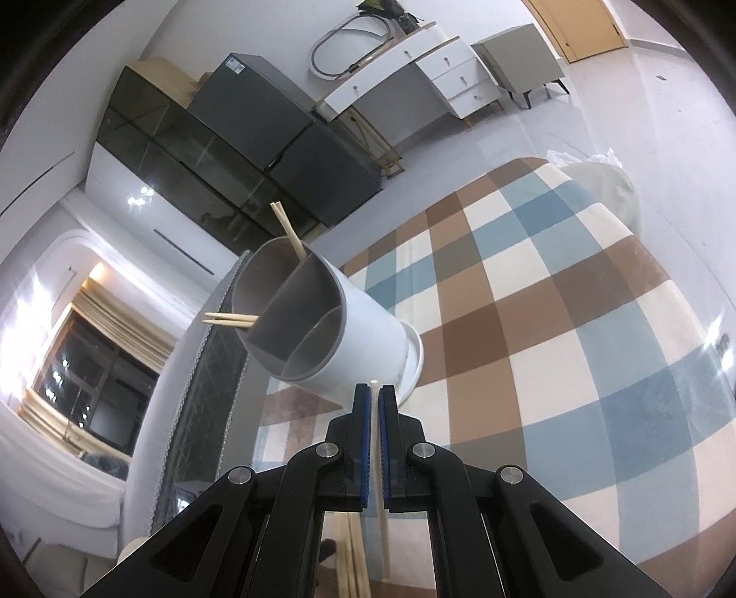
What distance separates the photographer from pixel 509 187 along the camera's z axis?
33.5cm

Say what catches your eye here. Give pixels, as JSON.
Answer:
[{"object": "single chopstick", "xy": [381, 515]}]

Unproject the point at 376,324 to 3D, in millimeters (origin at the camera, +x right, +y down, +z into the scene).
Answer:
(1, 4, 240)

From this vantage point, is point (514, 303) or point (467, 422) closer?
point (467, 422)

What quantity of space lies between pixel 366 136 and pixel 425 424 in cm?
213.1

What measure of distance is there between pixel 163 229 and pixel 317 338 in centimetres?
266.1

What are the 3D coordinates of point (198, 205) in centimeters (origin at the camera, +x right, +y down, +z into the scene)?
(-140.8, -90.9, 181.7)

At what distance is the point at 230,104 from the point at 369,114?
1.03 metres

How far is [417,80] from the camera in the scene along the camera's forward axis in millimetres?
1508

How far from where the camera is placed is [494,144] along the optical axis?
1.13 metres

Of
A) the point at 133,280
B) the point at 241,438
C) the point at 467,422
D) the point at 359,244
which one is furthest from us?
the point at 133,280

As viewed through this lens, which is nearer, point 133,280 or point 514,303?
point 514,303

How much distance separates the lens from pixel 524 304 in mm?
236

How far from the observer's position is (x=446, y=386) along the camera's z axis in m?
0.25

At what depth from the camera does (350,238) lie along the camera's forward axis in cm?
160.0

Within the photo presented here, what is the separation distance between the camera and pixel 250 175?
167.3 cm

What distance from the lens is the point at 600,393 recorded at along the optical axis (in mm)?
149

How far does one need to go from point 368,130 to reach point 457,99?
0.72 meters
